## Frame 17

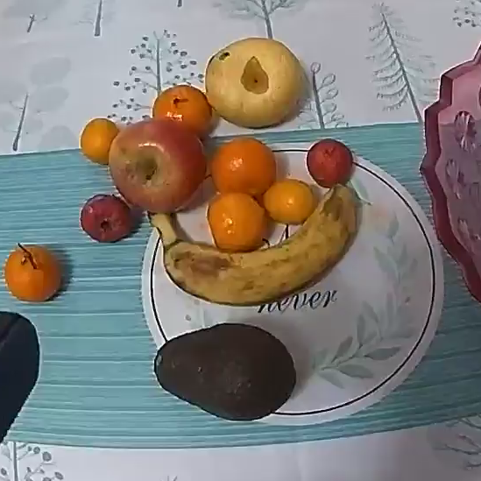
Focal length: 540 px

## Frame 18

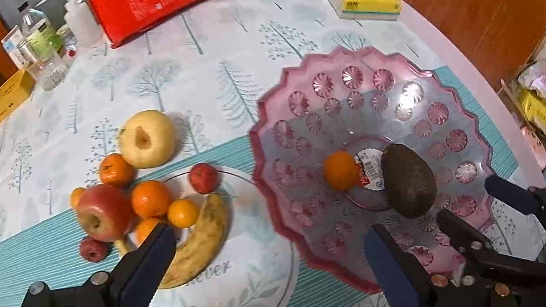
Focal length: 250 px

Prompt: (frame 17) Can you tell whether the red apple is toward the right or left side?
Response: Left.

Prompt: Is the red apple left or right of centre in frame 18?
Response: Left.

